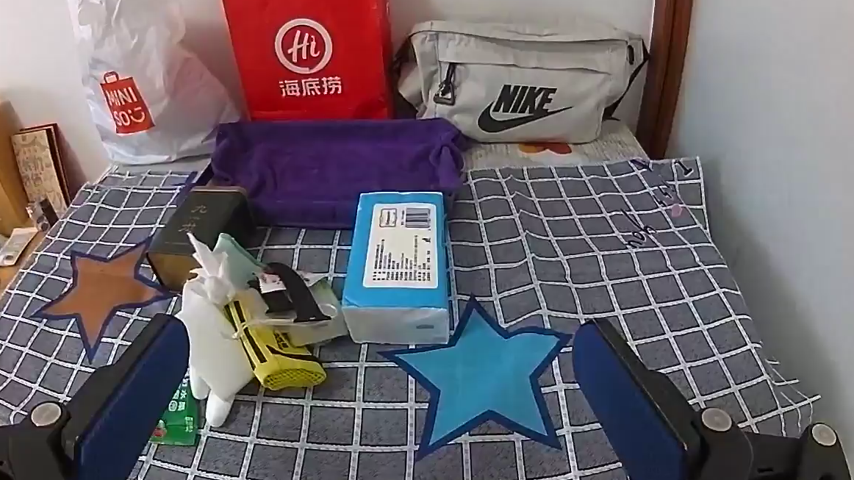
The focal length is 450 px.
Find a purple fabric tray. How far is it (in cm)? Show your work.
Position in the image: (300, 171)
Endpoints: (215, 176), (462, 172)
Apparent span = √((462 − 215)² + (176 − 172)²) = 247 px
Real span ≈ 33.6 cm
Depth = focal length × real span / apparent span = 450 × 33.6 / 247 = 61.2 cm
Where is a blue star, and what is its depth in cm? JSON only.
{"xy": [483, 374], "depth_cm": 35.6}
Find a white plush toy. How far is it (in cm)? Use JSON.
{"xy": [218, 367], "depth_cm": 32.8}
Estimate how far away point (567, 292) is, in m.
0.42
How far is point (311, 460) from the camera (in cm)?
30.6
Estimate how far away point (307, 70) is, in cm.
65.2
